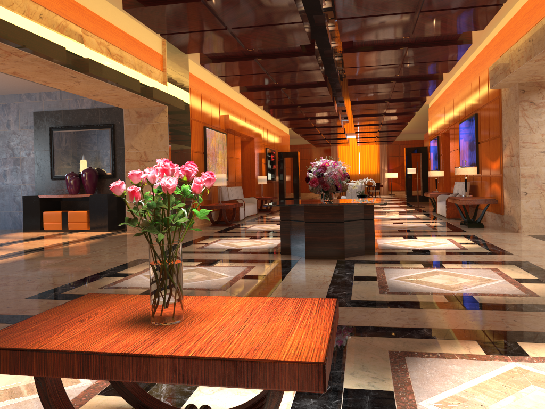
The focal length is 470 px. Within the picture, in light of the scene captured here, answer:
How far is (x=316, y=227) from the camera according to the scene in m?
6.24

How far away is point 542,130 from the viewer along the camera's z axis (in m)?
8.50

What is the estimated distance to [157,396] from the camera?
2.31 meters

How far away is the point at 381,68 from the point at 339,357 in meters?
7.79

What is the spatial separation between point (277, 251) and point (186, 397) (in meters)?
4.79

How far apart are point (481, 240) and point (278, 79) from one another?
5268mm

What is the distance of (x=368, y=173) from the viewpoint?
33.1 m

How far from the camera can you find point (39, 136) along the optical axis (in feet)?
39.1

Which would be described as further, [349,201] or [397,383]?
[349,201]

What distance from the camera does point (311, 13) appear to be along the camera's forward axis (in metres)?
8.78

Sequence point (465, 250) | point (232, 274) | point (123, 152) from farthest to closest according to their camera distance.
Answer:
1. point (123, 152)
2. point (465, 250)
3. point (232, 274)

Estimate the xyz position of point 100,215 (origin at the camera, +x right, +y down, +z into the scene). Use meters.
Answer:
(-3.94, 0.68, 10.78)

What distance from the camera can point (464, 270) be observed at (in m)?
5.28

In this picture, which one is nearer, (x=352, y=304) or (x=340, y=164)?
(x=352, y=304)

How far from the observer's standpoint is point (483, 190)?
434 inches

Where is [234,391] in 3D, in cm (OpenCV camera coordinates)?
(-19, 102, 234)

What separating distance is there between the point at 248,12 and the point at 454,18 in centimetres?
291

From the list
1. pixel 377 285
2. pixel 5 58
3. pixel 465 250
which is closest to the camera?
pixel 377 285

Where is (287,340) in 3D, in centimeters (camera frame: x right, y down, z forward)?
(5, 49, 148)

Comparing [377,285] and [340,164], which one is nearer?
[377,285]

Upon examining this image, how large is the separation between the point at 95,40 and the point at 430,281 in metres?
6.24

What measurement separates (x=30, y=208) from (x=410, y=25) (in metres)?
9.26

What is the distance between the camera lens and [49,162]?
11892 millimetres
